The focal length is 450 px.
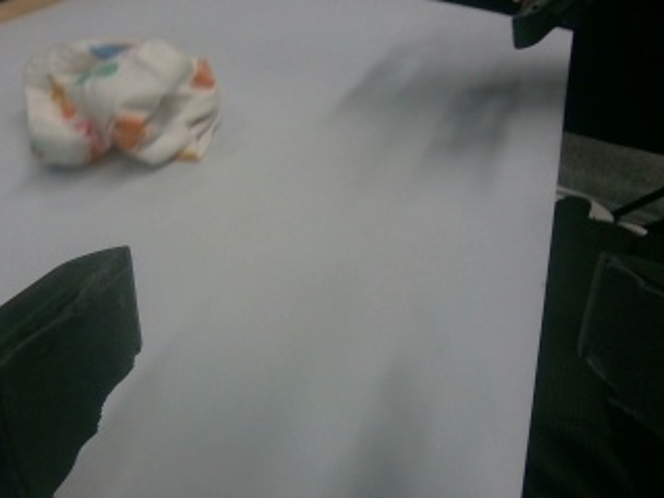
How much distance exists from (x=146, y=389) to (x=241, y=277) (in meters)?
0.068

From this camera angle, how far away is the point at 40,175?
0.260 m

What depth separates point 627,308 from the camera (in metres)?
0.077

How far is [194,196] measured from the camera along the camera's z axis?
260 millimetres

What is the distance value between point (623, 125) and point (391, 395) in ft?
4.808

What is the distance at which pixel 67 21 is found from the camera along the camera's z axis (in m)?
0.424

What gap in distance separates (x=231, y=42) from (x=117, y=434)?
1.194ft

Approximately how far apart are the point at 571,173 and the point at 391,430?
137.8cm

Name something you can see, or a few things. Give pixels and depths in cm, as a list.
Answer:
- cloth (121, 100): 24.1 cm

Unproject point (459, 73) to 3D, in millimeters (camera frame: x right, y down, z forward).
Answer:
(115, -158, 409)

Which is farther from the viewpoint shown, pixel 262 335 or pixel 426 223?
pixel 426 223

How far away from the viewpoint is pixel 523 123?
0.356m

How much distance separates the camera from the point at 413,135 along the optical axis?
0.329 metres

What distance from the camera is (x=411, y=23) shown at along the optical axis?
48.7 centimetres

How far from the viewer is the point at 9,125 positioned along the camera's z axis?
295mm

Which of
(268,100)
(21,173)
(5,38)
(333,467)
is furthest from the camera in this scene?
(5,38)

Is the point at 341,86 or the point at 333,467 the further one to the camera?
the point at 341,86

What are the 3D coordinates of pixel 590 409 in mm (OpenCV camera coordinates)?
(129, 81, 229)
